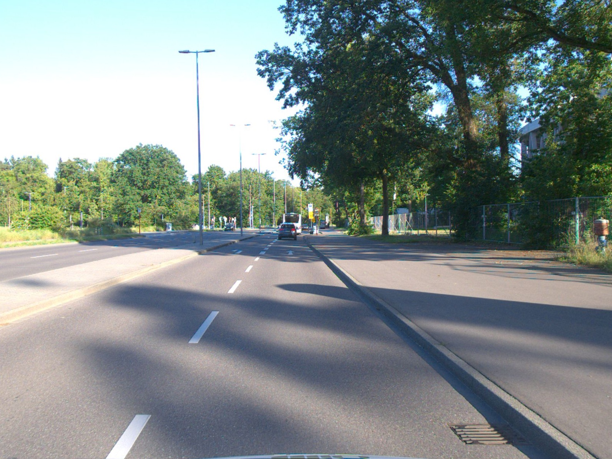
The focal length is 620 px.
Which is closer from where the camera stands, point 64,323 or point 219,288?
point 64,323

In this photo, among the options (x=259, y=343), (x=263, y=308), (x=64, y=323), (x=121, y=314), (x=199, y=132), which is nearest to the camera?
(x=259, y=343)

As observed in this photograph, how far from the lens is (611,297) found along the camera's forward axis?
1087 centimetres

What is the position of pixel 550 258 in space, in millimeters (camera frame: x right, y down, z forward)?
(7914, 897, 20195)

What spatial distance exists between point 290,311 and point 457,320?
315 cm

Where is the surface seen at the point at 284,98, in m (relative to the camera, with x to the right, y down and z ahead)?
(-1.35, -7.88, 38.96)

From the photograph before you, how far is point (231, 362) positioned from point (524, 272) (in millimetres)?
11032

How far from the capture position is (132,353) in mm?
7290

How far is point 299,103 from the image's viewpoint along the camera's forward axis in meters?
41.6

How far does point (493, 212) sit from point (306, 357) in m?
29.3

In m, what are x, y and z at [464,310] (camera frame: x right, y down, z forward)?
(2.59, 1.27, 10.17)

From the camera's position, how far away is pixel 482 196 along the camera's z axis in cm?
3484

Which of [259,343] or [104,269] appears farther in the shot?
[104,269]

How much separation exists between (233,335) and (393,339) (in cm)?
222

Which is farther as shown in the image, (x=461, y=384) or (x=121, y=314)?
(x=121, y=314)

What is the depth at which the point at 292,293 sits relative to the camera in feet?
45.6

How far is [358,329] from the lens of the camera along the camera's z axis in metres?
9.29

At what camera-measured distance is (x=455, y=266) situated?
19.1 meters

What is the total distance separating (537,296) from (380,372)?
5817mm

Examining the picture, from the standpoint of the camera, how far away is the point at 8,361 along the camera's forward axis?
22.2ft

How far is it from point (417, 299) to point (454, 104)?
2943 centimetres

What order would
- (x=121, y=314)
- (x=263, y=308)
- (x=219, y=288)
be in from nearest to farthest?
(x=121, y=314), (x=263, y=308), (x=219, y=288)

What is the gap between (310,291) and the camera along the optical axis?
14.3 meters
